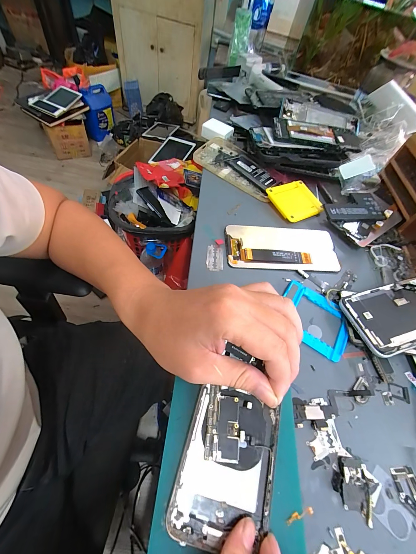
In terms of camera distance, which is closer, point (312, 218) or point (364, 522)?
point (364, 522)

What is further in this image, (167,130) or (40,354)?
(167,130)

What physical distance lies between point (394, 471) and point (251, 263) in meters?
0.24

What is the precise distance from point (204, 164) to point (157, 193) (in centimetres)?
51.1

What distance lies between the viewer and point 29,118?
1.60m

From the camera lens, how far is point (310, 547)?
0.17 meters

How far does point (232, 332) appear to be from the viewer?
0.547 ft

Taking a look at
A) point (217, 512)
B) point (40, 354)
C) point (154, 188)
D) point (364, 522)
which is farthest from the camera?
point (154, 188)

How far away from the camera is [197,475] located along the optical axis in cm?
17.2

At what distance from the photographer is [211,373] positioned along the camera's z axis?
7.08 inches

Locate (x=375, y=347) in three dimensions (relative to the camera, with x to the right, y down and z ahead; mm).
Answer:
(177, 75, 244)

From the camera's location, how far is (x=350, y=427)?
218 millimetres

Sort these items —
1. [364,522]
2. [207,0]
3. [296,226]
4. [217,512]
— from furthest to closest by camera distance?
1. [207,0]
2. [296,226]
3. [364,522]
4. [217,512]

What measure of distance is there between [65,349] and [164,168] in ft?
2.50

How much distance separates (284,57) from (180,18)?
3.826ft

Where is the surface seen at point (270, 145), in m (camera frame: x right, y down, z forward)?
(0.105, -0.221, 0.388)

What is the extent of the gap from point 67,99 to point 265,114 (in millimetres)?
1513

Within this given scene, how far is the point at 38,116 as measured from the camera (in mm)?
1297

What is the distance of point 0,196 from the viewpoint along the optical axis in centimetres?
23.2

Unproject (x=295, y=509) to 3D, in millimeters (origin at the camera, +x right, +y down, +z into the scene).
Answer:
(64, 170, 168)

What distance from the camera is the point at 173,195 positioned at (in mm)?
887

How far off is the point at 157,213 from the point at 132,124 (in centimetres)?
113.1

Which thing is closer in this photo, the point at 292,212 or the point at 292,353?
the point at 292,353
